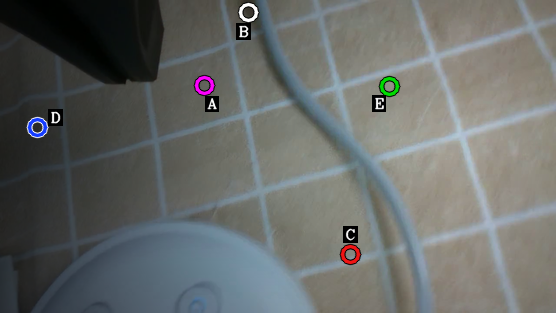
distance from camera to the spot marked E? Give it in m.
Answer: 0.206
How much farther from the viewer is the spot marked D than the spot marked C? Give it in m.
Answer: 0.046
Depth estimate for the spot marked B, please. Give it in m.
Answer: 0.233
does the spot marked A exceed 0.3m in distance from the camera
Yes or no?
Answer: No.
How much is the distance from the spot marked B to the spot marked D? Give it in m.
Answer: 0.144
